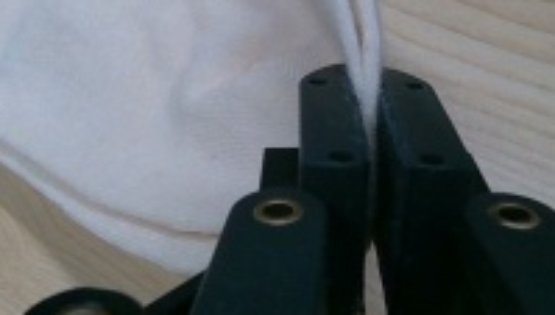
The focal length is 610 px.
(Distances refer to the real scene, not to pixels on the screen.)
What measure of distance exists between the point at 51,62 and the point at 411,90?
9.3 cm

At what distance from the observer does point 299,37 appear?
0.436ft

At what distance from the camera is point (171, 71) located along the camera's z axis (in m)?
0.14

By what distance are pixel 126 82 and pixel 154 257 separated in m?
0.04

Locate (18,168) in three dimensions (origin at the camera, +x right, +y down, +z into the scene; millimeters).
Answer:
(-63, 2, 151)

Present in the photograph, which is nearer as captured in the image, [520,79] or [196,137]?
[196,137]

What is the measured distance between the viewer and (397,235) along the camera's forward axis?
0.08 metres

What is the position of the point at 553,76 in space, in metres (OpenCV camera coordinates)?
(0.071, -0.021, 0.151)

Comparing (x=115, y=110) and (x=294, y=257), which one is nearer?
(x=294, y=257)

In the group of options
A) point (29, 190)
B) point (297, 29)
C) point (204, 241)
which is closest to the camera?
point (204, 241)

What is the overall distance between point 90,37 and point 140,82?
0.85 inches

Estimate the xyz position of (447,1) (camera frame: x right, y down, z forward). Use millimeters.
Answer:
(49, -45, 168)

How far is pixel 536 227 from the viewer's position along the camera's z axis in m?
0.07

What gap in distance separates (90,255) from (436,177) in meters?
0.09

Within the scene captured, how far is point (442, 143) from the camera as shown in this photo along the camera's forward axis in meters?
0.08

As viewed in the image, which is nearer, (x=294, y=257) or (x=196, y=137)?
(x=294, y=257)

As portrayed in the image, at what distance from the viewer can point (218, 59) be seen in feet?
0.44

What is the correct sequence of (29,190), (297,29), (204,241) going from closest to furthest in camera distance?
(204,241), (297,29), (29,190)

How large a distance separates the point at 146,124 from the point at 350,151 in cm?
6.5

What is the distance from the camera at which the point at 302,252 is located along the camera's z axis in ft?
0.21

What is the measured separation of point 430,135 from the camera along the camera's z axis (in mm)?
80

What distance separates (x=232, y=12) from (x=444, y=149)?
7.7 cm

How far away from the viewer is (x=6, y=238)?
149 mm
